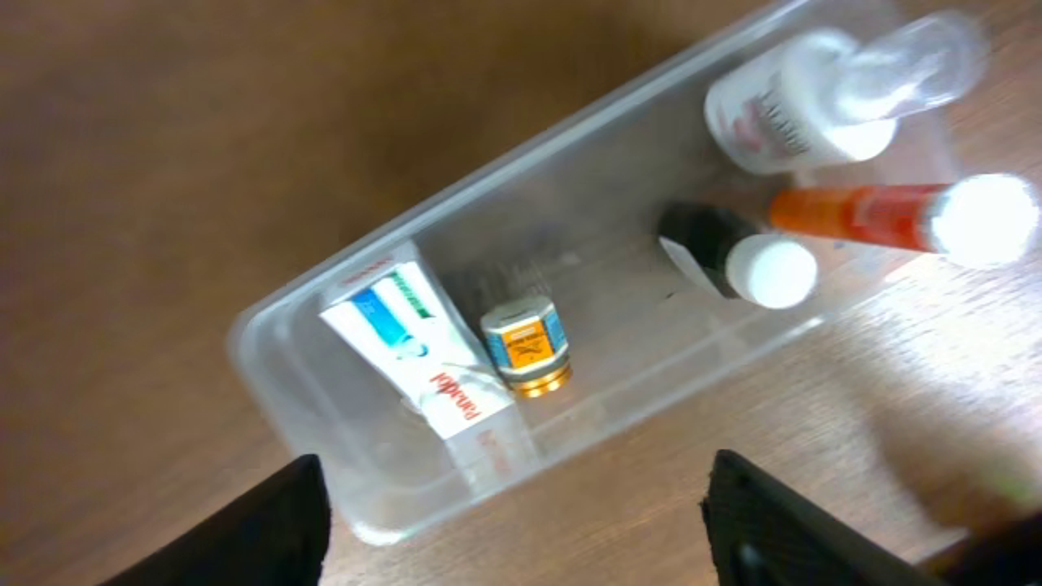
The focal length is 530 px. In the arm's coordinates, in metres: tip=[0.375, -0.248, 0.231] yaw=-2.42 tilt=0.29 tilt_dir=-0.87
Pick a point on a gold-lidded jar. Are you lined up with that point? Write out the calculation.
Gold-lidded jar: pixel (523, 331)
Where the gripper would land: (518, 285)
Offset right in the picture ~ 0.003 m
Offset up in the picture ~ -0.018 m
Picture right, in the arm's axes = (cos(yaw), sin(yaw)) = (cos(-2.42), sin(-2.42)) = (-0.751, -0.661)
Picture up, in the arm's axes = (-sin(yaw), cos(yaw)) = (0.661, -0.751)
Move = offset right * picture right + offset up * picture up = 0.003 * (-0.751, -0.661) + (-0.018) * (0.661, -0.751) = (-0.014, 0.012) m
Target = tip + move = (0.375, -0.248) + (-0.014, 0.012) = (0.361, -0.236) m
Length of the move = sqrt((-0.014)**2 + 0.012**2) = 0.018 m
Lined up (within 0.02 m)? 0.018 < 0.02, so yes
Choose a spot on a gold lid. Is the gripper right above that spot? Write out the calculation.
Gold lid: pixel (529, 389)
Where the gripper would land: (518, 285)
Offset right in the picture ~ 0.007 m
Offset up in the picture ~ -0.056 m
Picture right, in the arm's axes = (cos(yaw), sin(yaw)) = (cos(-2.42), sin(-2.42)) = (-0.751, -0.661)
Picture up, in the arm's axes = (-sin(yaw), cos(yaw)) = (0.661, -0.751)
Move = offset right * picture right + offset up * picture up = 0.007 * (-0.751, -0.661) + (-0.056) * (0.661, -0.751) = (-0.042, 0.037) m
Target = tip + move = (0.375, -0.248) + (-0.042, 0.037) = (0.333, -0.211) m
Length of the move = sqrt((-0.042)**2 + 0.037**2) = 0.056 m
Lined up (within 0.02 m)? 0.056 >= 0.02, so no
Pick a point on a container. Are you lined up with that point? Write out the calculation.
Container: pixel (559, 209)
Where the gripper would land: (518, 285)
Offset right in the picture ~ 0.025 m
Offset up in the picture ~ 0.049 m
Picture right, in the arm's axes = (cos(yaw), sin(yaw)) = (cos(-2.42), sin(-2.42)) = (-0.751, -0.661)
Picture up, in the arm's axes = (-sin(yaw), cos(yaw)) = (0.661, -0.751)
Move = offset right * picture right + offset up * picture up = 0.025 * (-0.751, -0.661) + 0.049 * (0.661, -0.751) = (0.014, -0.053) m
Target = tip + move = (0.375, -0.248) + (0.014, -0.053) = (0.389, -0.301) m
Length of the move = sqrt(0.014**2 + (-0.053)**2) = 0.055 m
Lined up (within 0.02 m)? 0.055 >= 0.02, so no
